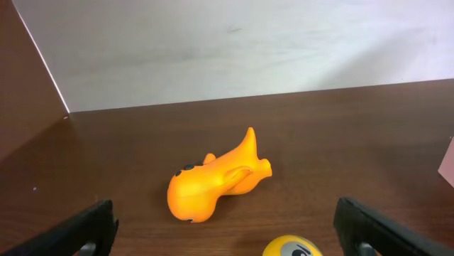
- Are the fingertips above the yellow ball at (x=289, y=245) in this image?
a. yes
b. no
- a
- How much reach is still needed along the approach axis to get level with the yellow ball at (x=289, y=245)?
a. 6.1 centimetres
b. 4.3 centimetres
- a
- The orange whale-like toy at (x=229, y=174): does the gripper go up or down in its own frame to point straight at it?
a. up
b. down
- b
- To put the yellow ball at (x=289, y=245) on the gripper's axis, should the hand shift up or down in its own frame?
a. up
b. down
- b
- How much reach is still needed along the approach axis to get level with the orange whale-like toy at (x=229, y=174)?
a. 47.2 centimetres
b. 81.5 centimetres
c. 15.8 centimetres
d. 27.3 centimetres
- c
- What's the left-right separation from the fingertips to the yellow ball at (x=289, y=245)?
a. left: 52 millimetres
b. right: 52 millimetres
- b
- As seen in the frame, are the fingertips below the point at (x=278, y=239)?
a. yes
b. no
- b
